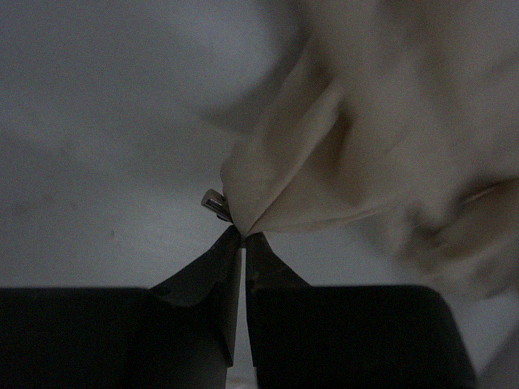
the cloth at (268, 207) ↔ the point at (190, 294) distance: 9 cm.
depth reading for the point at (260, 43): 23 cm.
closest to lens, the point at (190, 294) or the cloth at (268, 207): The point at (190, 294).
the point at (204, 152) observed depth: 24 cm.
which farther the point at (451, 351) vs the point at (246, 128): The point at (246, 128).
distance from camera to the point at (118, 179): 22 cm.
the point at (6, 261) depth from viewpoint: 20 cm.
